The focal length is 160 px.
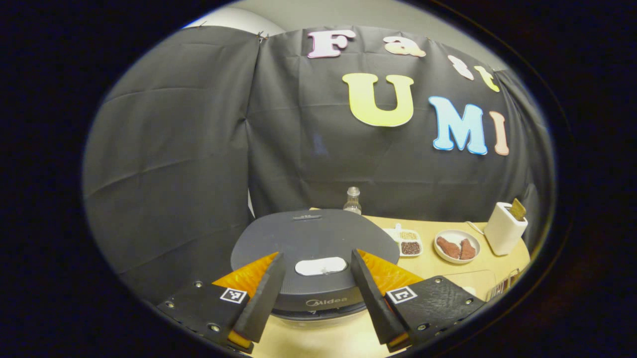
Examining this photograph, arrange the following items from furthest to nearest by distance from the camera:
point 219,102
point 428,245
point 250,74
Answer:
point 250,74, point 219,102, point 428,245

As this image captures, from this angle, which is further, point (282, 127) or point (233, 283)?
point (282, 127)

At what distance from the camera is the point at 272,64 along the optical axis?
0.706 meters

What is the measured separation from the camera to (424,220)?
0.687 metres

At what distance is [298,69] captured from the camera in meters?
0.681

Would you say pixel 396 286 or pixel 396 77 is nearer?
pixel 396 286

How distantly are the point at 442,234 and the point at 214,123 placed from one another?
3.825 ft

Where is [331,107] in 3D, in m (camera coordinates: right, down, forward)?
(0.059, -0.386, 0.679)

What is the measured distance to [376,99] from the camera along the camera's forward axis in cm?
61.4

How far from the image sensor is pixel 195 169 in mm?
570

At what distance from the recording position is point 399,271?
3.60 inches

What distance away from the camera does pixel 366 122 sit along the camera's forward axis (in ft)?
2.095

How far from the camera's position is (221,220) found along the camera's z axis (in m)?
0.702

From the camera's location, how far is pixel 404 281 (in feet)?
0.254

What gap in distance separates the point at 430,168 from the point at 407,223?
31.1cm

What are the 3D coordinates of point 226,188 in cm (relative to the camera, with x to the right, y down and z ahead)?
(-48.3, 5.5, 73.1)

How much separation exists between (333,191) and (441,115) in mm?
711

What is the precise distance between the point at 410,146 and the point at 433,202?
1.138 feet

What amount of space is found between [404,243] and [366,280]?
0.476 meters

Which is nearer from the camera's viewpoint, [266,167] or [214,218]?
[214,218]

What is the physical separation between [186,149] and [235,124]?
1.050ft

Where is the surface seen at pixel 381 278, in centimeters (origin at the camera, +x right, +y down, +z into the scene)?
(4.7, 8.3, 8.9)

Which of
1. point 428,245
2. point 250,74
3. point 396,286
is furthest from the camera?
point 250,74
